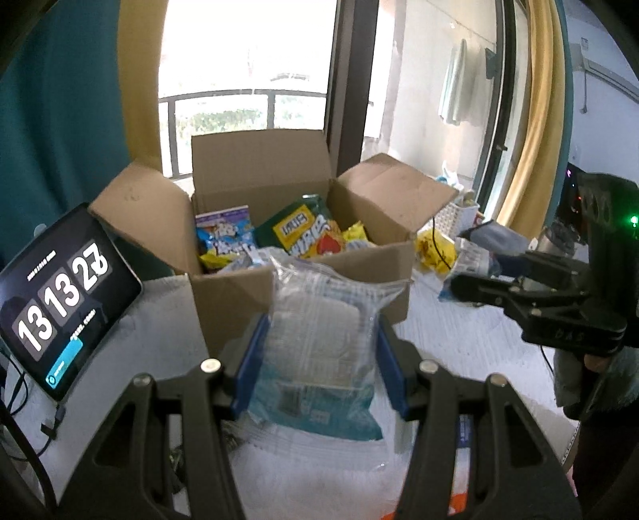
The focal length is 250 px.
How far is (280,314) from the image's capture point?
0.400ft

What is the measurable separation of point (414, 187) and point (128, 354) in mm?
497

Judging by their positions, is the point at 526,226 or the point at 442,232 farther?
the point at 526,226

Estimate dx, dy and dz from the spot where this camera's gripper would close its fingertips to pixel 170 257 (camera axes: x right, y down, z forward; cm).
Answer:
(-13.6, -3.4, 6.7)

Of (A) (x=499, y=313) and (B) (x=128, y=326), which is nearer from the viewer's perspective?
(B) (x=128, y=326)

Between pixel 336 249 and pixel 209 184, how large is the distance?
0.243m

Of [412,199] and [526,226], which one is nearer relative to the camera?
[412,199]

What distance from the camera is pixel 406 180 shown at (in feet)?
1.259

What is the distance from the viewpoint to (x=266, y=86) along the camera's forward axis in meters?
1.486

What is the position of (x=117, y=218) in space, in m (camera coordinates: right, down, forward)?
(-0.177, -0.034, 0.160)

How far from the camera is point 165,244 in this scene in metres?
0.203

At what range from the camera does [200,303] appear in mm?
203

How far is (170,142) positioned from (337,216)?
1532mm

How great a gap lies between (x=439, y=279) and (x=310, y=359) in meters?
0.410

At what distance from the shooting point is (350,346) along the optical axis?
0.120 meters

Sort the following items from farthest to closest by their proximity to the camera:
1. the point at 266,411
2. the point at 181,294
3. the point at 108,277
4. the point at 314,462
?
the point at 181,294 → the point at 108,277 → the point at 314,462 → the point at 266,411

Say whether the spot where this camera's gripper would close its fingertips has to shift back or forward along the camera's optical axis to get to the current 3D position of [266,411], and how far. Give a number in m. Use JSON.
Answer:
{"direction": "back", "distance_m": 0.027}

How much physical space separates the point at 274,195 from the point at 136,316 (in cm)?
31.3

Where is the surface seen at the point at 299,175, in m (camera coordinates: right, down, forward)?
(-0.036, -0.155, 0.446)

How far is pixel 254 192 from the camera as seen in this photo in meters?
0.411

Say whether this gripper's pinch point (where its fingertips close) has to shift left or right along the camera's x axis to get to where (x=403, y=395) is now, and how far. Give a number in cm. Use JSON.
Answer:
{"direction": "right", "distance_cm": 2.8}

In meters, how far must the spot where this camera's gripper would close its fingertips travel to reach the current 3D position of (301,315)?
0.012

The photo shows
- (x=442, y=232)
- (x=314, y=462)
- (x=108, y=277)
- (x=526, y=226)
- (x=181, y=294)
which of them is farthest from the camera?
(x=526, y=226)

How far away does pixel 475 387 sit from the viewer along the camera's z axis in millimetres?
64

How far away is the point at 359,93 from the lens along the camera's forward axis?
426 millimetres

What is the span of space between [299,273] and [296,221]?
241mm

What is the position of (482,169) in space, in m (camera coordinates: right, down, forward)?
(0.757, -0.404, 0.890)
